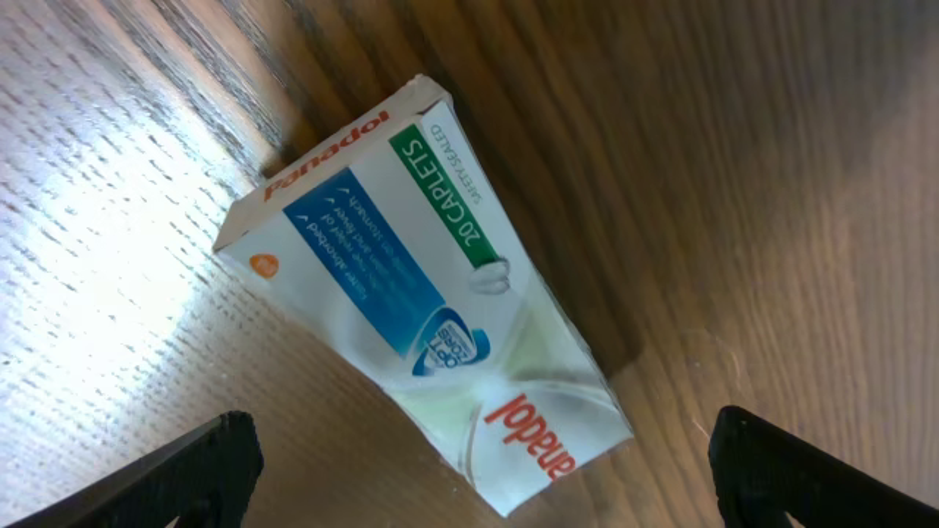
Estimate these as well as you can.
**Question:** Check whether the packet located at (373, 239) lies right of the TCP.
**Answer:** nope

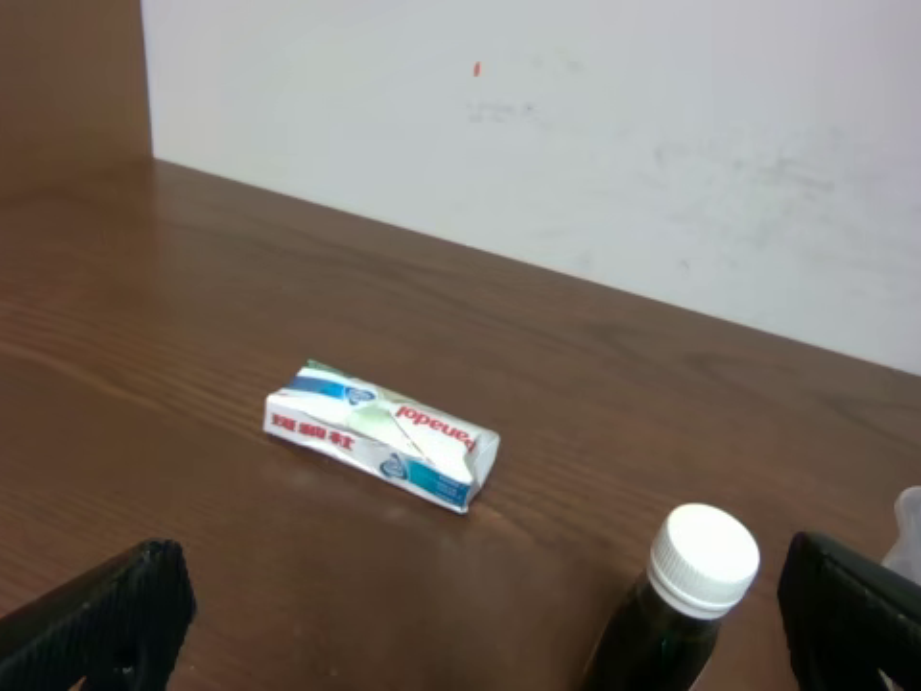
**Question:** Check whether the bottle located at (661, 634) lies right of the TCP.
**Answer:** yep

